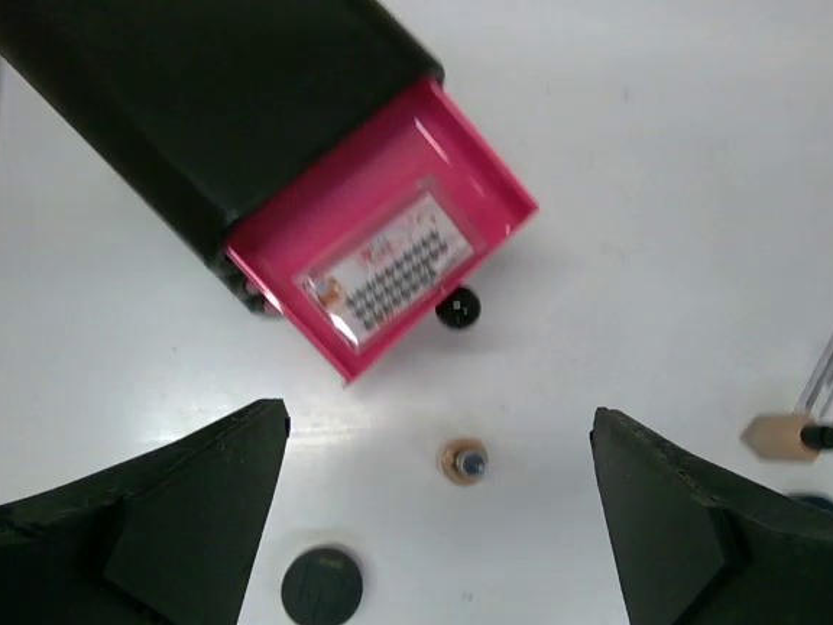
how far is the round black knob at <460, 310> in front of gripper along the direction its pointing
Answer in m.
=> 0.172 m
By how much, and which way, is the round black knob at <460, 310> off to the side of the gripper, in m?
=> right: 0.006 m
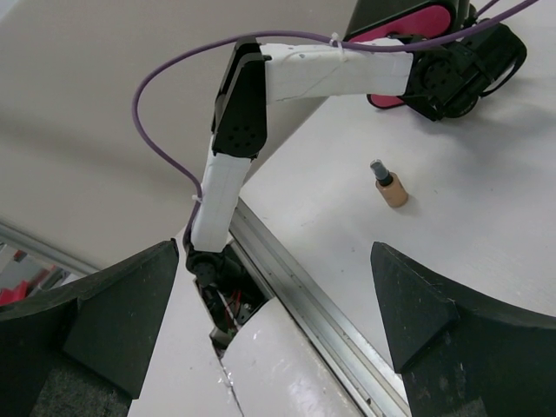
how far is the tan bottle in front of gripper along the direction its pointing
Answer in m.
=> 0.287 m
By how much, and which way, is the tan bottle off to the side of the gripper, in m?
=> right: 0.164 m
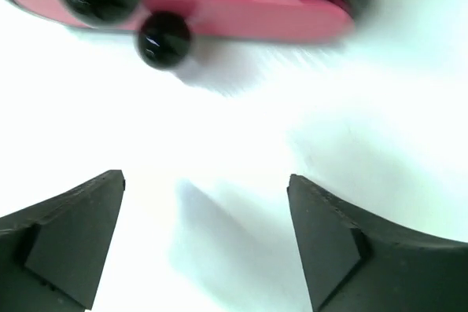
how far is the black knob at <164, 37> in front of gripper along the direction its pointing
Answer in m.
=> 0.057 m
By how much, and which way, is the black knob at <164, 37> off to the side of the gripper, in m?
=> left: 0.020 m
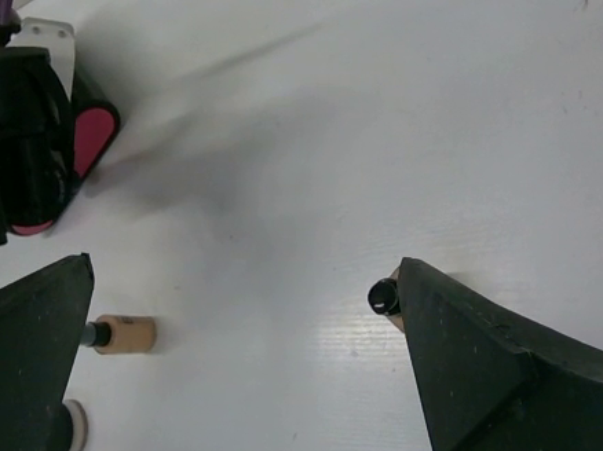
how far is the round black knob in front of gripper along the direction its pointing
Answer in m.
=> 0.081 m
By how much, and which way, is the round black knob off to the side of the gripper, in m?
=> right: 0.076 m
